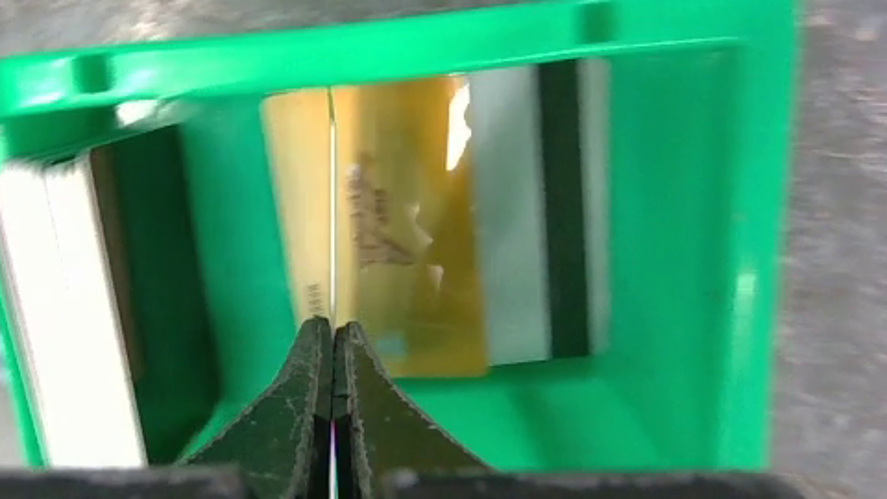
depth of the green plastic bin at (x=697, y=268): 0.160 metres
the green plastic bin left/right of gripper: right
